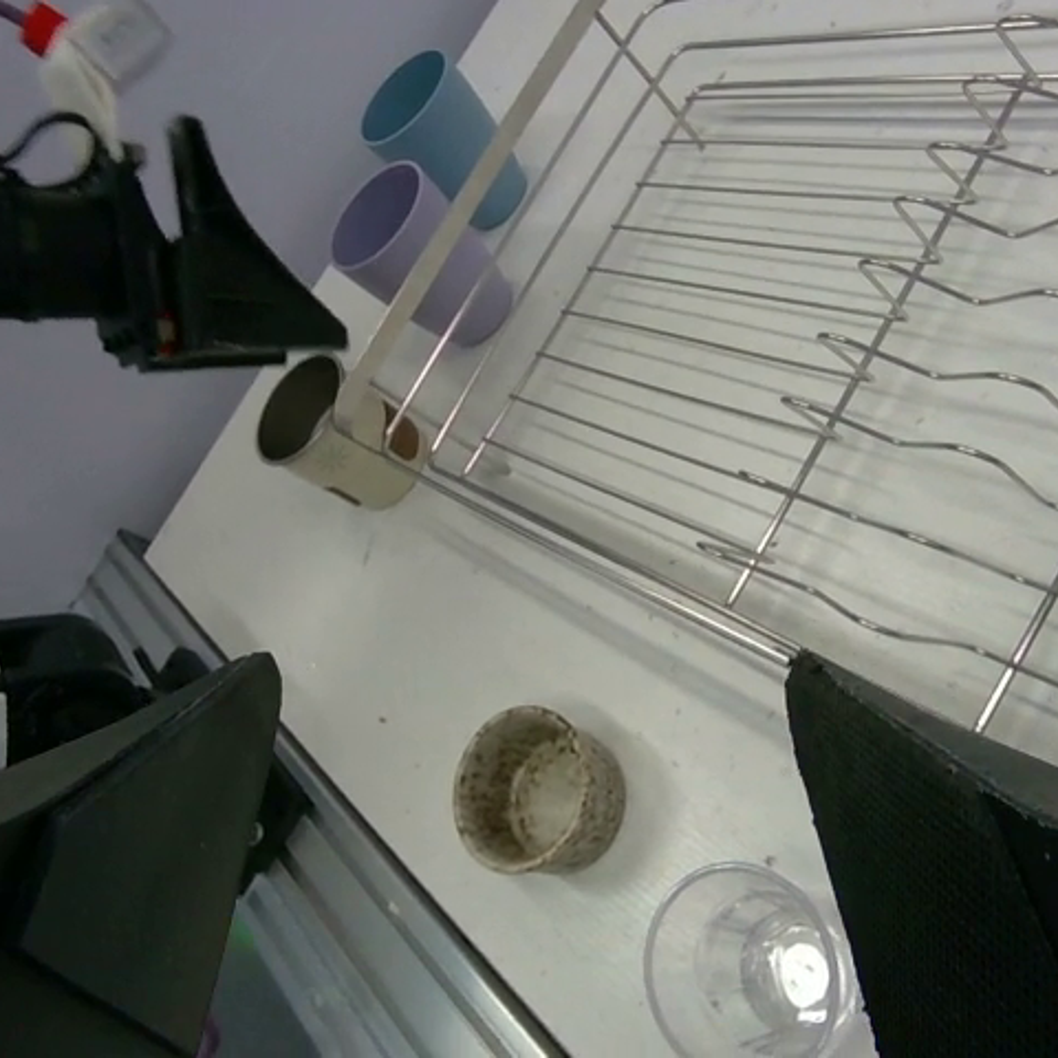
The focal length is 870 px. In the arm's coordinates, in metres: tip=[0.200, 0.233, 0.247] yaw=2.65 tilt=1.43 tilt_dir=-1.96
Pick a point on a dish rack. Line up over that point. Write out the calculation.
Dish rack: at (849, 375)
Going straight down, the gripper lands at: (903, 850)
Gap right in the image ~ 0.021 m (measured parallel to the ground, though from here the point appears left of the landing spot)
Gap up in the image ~ 0.207 m
Image right, in the arm's axes = (cos(yaw), sin(yaw)) = (cos(2.65), sin(2.65)) = (-0.882, 0.472)
Image up, in the arm's axes = (-sin(yaw), cos(yaw)) = (-0.472, -0.882)
Move = gap right * image right + gap up * image up = 0.021 * (-0.882, 0.472) + 0.207 * (-0.472, -0.882) = (-0.116, -0.173) m
Target = tip + move = (0.200, 0.233) + (-0.116, -0.173) = (0.084, 0.060) m
Distance to move = sqrt((-0.116)**2 + (-0.173)**2) = 0.208 m
Lined up before moving (within 0.02 m)? 0.208 >= 0.02, so no
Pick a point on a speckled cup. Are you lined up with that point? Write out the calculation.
Speckled cup: at (541, 787)
Going straight down, the gripper lands at: (903, 850)
Gap right in the image ~ -0.156 m
Gap up in the image ~ 0.045 m
Image right, in the arm's axes = (cos(yaw), sin(yaw)) = (cos(2.65), sin(2.65)) = (-0.882, 0.472)
Image up, in the arm's axes = (-sin(yaw), cos(yaw)) = (-0.472, -0.882)
Move = gap right * image right + gap up * image up = -0.156 * (-0.882, 0.472) + 0.045 * (-0.472, -0.882) = (0.116, -0.113) m
Target = tip + move = (0.200, 0.233) + (0.116, -0.113) = (0.316, 0.120) m
Distance to move = sqrt(0.116**2 + (-0.113)**2) = 0.162 m
Lined up (within 0.02 m)? 0.162 >= 0.02, so no
